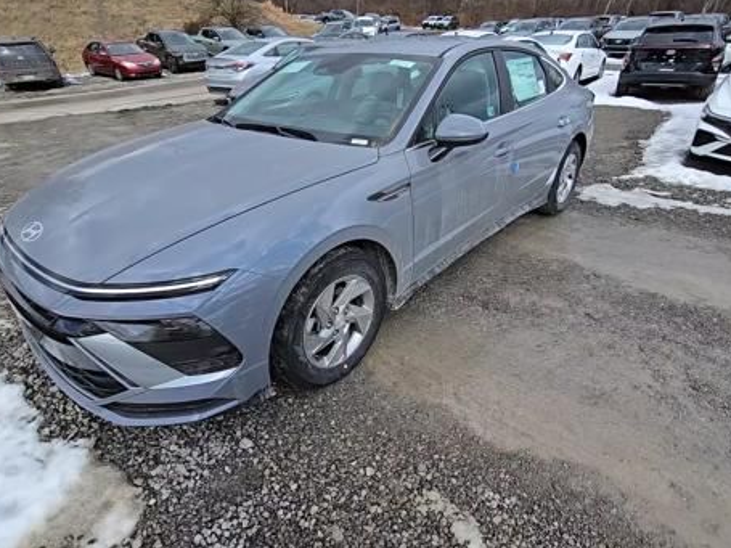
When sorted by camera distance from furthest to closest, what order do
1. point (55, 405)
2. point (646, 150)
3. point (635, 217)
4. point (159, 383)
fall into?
point (646, 150), point (635, 217), point (55, 405), point (159, 383)

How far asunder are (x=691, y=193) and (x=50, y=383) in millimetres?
6012

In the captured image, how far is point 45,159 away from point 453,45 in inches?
261

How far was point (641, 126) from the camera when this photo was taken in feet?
30.2

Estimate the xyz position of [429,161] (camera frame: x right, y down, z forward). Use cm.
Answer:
(35, -61, 292)

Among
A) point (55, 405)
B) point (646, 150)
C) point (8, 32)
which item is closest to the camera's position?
point (55, 405)

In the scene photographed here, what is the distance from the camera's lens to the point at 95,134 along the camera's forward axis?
31.8 feet

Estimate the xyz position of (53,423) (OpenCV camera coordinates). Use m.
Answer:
(-1.42, 0.68, 2.45)

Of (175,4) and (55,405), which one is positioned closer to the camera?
(55,405)

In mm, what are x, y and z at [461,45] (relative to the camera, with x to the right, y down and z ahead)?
(624, -1477, 3465)

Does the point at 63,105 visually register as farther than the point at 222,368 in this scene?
Yes

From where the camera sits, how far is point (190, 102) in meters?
13.8

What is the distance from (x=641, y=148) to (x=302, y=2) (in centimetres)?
7192

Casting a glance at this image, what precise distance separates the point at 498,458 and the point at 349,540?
2.45 ft

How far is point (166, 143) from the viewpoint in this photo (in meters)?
3.09

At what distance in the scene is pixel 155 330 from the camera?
6.48 feet

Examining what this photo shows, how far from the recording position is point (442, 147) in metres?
2.97

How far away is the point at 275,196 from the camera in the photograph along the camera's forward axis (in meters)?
2.34

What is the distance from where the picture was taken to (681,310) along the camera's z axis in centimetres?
347

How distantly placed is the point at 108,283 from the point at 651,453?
92.6 inches

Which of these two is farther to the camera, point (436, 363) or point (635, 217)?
point (635, 217)

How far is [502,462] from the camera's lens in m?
2.31

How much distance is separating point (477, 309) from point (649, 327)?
1.04 metres
